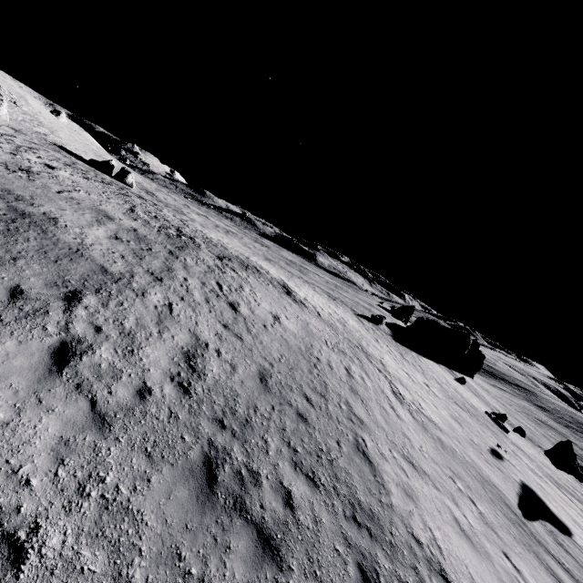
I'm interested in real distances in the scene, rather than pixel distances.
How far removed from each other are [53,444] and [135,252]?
990 centimetres

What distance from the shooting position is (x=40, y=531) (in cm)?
414

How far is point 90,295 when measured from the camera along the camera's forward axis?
28.5 feet

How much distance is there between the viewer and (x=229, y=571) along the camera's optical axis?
4.96 metres

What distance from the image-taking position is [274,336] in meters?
13.9

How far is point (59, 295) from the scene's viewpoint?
7.99 m

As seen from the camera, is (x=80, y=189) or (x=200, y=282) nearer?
(x=200, y=282)

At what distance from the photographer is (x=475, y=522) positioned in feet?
35.5

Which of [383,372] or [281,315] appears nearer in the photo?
[281,315]

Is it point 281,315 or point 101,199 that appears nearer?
point 281,315

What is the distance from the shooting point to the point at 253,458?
717 centimetres

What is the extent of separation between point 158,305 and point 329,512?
8063 mm

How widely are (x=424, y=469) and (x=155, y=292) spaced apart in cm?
1262

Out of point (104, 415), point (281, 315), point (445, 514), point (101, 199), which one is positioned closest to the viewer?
point (104, 415)

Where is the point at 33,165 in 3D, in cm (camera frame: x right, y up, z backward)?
(-1543, 754, -1742)

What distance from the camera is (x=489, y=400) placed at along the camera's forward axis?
50.3m

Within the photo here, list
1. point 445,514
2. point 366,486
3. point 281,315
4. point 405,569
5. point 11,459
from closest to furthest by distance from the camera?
point 11,459 → point 405,569 → point 366,486 → point 445,514 → point 281,315

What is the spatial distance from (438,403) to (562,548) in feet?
33.6

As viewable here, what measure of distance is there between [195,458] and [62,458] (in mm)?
2412

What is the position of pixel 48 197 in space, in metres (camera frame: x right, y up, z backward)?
(-11.41, 4.43, -13.70)

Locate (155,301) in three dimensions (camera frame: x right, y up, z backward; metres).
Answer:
(-4.84, -0.34, -10.36)

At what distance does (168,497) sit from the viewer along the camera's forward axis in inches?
214

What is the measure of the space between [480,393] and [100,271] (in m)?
59.4
